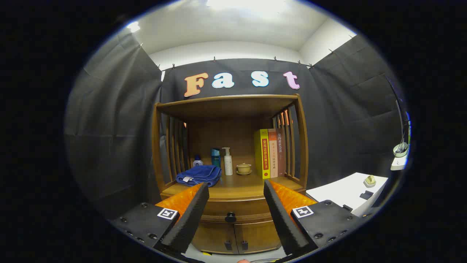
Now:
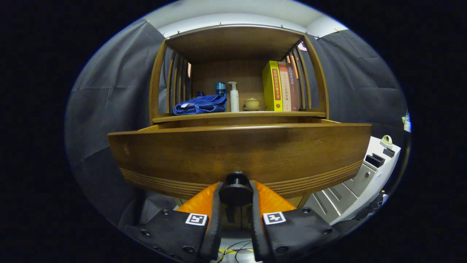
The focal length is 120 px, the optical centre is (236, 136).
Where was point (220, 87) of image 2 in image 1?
[215, 153]
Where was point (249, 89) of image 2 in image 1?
[241, 150]
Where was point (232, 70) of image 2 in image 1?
[225, 130]
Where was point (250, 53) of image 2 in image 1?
[241, 115]
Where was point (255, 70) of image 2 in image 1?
[247, 130]
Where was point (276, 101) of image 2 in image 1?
[264, 171]
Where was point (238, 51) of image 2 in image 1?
[230, 114]
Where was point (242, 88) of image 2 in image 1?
[235, 151]
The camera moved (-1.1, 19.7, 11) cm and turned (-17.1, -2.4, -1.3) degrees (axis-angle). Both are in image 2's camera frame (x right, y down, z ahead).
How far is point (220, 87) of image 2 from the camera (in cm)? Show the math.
Match in image 1: (215, 153)
Lens distortion: too large to triangulate
Depth: about 57.5 cm
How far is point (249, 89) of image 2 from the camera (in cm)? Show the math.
Match in image 1: (241, 150)
Lens distortion: too large to triangulate
Depth: about 63.2 cm
